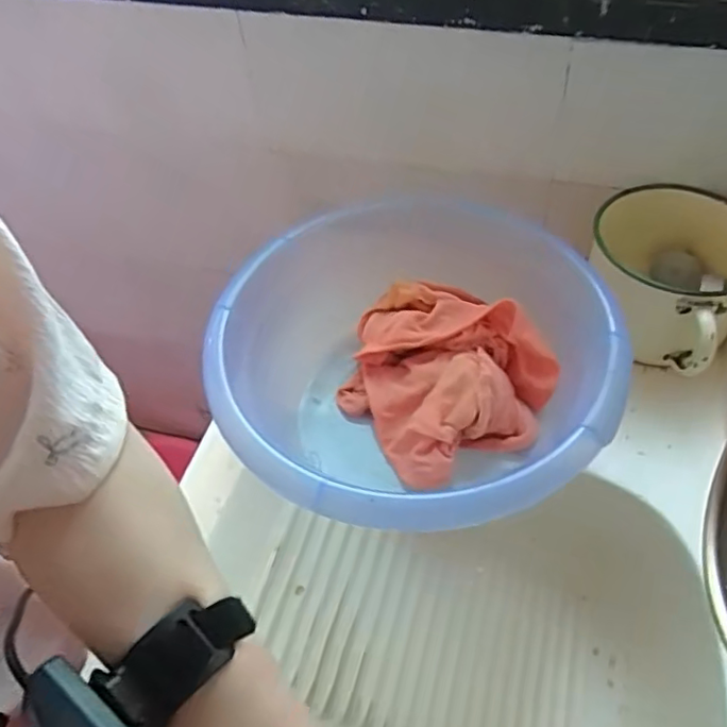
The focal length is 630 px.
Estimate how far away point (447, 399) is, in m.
0.510
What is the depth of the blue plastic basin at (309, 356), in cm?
50.6
